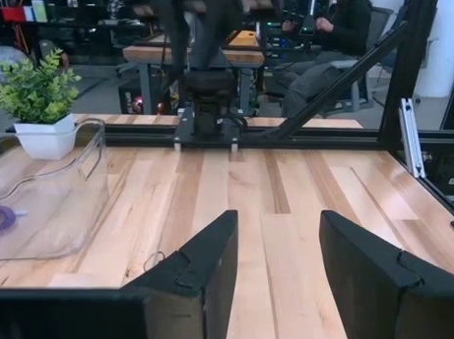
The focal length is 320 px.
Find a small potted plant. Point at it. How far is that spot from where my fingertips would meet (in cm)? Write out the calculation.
Where the fingertips would meet: pixel (281, 226), depth ≈ 11.0 cm
Small potted plant: pixel (36, 93), depth ≈ 49.3 cm
Ahead = object depth − fingertip depth = 49.3 − 11.0 = 38.3 cm
Right of the fingertips ≈ -34.6 cm
Down from the fingertips ≈ -14.0 cm
Total distance = √(ahead² + right² + down²) = √(38.3² + (-34.6)² + (-14.0)²) = 53.5 cm
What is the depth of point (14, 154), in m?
0.563
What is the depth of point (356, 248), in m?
0.077
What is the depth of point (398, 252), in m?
0.075
